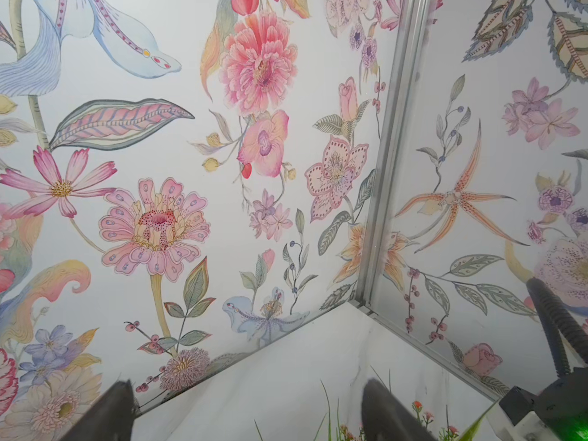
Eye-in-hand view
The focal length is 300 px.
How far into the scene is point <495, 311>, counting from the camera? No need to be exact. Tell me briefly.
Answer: 593 mm, roughly.
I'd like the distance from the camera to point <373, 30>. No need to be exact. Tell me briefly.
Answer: About 554 mm.
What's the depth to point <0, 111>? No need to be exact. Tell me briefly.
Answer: 249 mm.
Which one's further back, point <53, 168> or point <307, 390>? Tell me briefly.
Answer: That would be point <307, 390>.
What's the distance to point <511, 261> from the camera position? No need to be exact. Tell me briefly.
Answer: The depth is 563 mm.
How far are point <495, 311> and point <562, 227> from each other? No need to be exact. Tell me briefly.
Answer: Around 168 mm, point to point.
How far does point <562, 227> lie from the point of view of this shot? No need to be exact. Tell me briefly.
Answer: Roughly 509 mm from the viewpoint.
